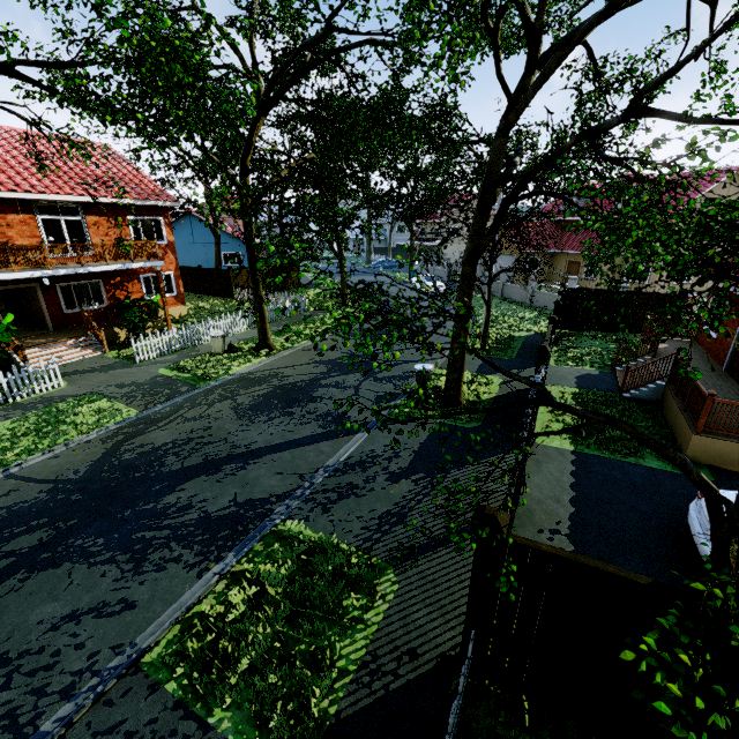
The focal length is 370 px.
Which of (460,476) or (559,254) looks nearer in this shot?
(460,476)

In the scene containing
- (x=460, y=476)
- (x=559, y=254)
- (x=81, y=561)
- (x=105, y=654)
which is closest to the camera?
(x=105, y=654)

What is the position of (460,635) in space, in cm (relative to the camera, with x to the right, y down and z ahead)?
(131, 385, 534)

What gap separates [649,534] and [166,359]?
17432mm

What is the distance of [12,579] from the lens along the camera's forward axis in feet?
20.7

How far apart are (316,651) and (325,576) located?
1307 mm

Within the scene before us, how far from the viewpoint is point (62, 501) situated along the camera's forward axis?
8.09 meters

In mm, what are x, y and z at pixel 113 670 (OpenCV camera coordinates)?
(-3493, 4108, 5047)

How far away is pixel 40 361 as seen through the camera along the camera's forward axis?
42.3 feet

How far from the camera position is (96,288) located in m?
18.9

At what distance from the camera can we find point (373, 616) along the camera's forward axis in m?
5.62

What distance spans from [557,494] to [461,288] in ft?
19.9

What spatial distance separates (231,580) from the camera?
20.7 ft

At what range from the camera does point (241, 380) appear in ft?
47.6

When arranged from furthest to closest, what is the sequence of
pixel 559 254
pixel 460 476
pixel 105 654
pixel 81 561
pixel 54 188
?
pixel 559 254
pixel 54 188
pixel 460 476
pixel 81 561
pixel 105 654

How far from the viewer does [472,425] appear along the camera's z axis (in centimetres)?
1102

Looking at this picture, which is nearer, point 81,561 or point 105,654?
point 105,654

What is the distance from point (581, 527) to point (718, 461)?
4602 millimetres

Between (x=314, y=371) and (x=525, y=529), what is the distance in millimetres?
10270

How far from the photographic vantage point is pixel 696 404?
9234 mm

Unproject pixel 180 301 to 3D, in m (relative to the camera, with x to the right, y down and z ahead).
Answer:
(-11.76, -4.21, 23.02)

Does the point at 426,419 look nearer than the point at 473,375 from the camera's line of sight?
Yes

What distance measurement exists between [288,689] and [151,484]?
5.87 metres
